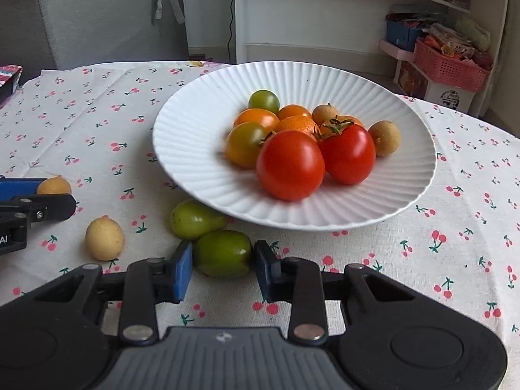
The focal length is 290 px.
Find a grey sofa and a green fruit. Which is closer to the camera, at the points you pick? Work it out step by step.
Grey sofa: at (77, 14), depth ≈ 42.5 cm
Green fruit: at (223, 253), depth ≈ 13.4 cm
Compare the depths: 13.4 < 42.5
Answer: green fruit
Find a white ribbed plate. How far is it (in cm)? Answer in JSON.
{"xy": [194, 135], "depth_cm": 21.5}
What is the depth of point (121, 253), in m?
0.169
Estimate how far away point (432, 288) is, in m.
0.133
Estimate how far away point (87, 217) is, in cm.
19.1
